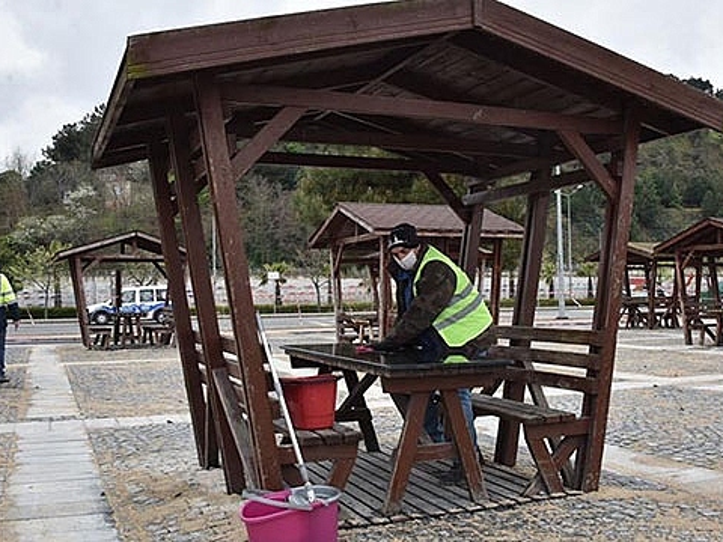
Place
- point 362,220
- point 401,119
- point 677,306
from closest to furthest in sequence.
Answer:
point 401,119 < point 362,220 < point 677,306

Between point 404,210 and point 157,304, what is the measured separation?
722 inches

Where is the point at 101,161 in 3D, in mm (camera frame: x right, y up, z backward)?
(-2020, 850, -7115)

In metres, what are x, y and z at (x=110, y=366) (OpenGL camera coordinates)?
(-4.55, -1.73, -16.58)

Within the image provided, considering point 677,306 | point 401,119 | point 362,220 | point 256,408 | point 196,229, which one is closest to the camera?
point 256,408

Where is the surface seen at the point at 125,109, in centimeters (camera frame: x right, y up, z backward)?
(-149, 102, -578)

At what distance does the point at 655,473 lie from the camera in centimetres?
661

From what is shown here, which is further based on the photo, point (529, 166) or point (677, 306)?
point (677, 306)

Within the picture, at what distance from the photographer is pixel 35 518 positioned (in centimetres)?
557

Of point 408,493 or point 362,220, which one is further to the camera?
point 362,220

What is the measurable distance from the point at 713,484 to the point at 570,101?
2.87 metres

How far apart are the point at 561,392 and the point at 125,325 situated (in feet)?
42.3

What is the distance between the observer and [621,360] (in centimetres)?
1624

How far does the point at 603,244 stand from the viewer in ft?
20.2

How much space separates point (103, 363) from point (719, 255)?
14718mm

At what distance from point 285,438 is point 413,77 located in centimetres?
276

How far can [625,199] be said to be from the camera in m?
6.03

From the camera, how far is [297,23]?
502cm

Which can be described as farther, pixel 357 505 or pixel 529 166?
pixel 529 166

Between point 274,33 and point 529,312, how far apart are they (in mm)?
3256

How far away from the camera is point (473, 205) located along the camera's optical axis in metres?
7.63

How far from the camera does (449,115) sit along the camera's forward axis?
570 centimetres

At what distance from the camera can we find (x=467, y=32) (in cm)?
555
